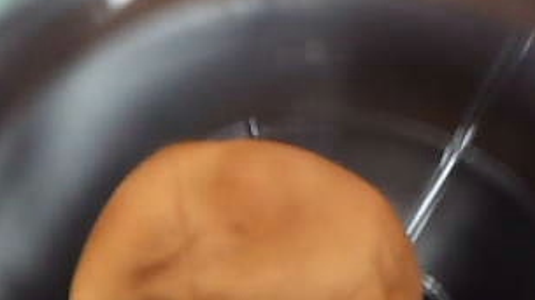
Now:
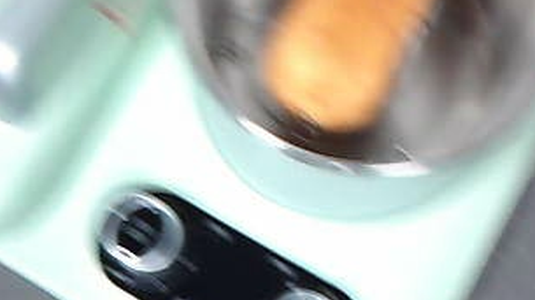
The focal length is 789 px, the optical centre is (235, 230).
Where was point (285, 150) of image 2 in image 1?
out of view
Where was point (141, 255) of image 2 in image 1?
out of view
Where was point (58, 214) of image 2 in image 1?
out of view
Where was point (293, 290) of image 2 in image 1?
out of view
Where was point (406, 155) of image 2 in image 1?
out of view
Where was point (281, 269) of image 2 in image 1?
out of view
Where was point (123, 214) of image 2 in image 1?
out of view
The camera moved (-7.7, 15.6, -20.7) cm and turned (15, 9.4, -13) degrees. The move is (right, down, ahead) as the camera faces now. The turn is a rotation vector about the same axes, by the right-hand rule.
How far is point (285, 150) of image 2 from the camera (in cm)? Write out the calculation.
Same point in image 1: out of view, so can't triangulate
Estimated depth ≈ 29.2 cm
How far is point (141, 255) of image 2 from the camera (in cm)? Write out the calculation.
Same point in image 1: out of view, so can't triangulate
Estimated depth ≈ 34.9 cm
